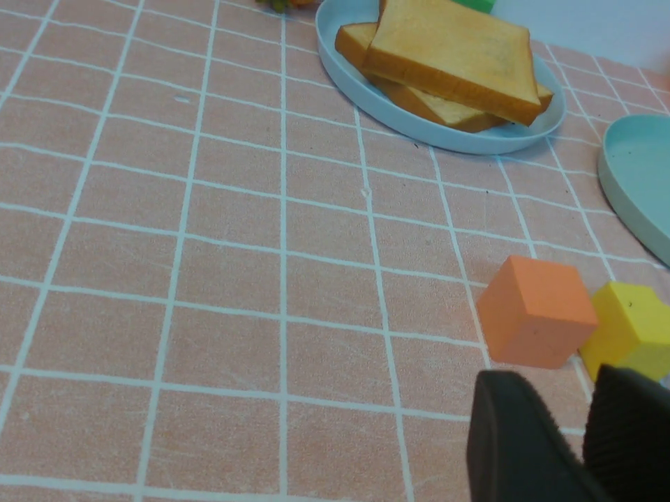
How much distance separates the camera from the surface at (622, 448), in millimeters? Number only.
102
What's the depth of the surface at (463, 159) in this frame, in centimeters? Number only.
43.4
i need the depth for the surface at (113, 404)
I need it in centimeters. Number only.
23.1
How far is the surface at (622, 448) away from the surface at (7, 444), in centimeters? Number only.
18.9
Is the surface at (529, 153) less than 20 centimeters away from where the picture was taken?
No.
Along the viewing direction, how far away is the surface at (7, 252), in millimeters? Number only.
260
